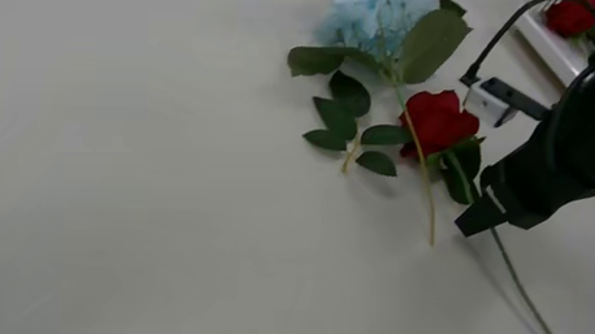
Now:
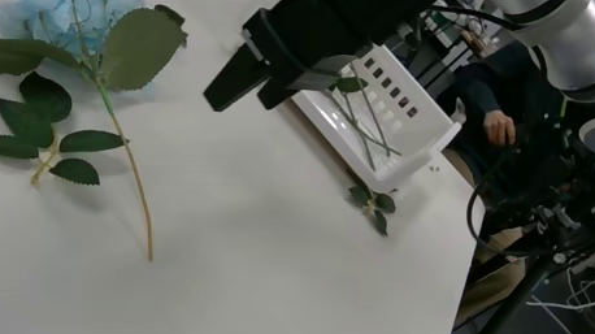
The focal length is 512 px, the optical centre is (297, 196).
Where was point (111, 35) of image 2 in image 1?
[407, 37]
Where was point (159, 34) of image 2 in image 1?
[447, 31]
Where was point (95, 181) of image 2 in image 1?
[391, 172]
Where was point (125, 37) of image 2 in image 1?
[419, 37]
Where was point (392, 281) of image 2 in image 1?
out of view
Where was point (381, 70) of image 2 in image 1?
out of view
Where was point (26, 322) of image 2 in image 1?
[343, 290]
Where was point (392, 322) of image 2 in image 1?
out of view
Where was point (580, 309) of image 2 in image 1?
out of view
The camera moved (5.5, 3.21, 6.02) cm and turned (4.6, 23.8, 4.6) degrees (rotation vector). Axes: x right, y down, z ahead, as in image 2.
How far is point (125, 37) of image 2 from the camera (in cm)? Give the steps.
Match in image 1: (419, 37)
Lens distortion: small
With the camera's turn undone = (419, 37) rotated by (-4.6, -23.8, -4.6) degrees = (192, 82)
Disparity in x = 192 - 125 = 67 px
Pixels from centre = 192 - 297 = -105 px
Depth = (focal length * move right - pixels from centre * move ahead) / disparity = (512 * 5.5 - (-105) * 6.02) / 67 = (2816 - (-632.1)) / 67 = 3448.1 / 67 = 51.5 cm
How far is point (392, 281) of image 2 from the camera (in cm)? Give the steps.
Match in image 1: out of view, so can't triangulate
Depth ~ 69.4 cm
